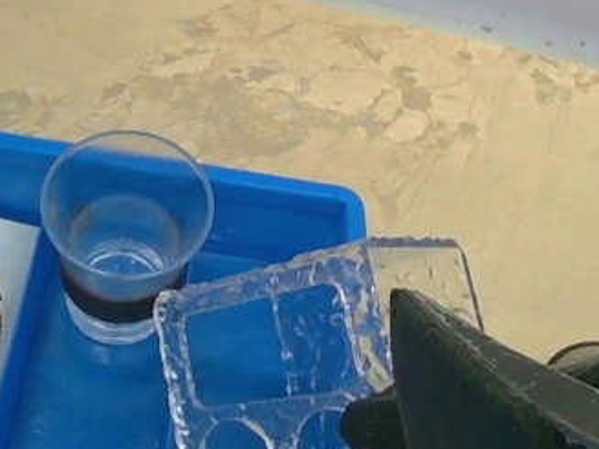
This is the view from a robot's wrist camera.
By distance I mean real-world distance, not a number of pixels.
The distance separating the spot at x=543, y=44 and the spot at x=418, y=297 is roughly 58.1 cm.
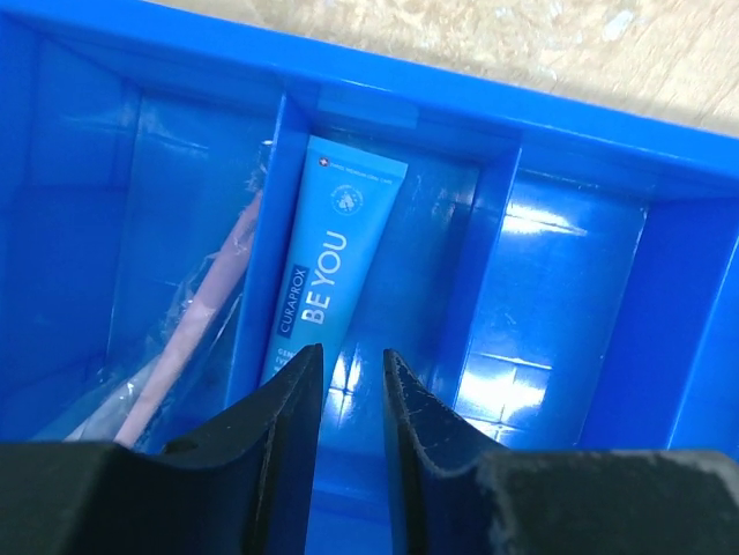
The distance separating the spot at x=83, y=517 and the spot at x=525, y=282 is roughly 20.6 cm.
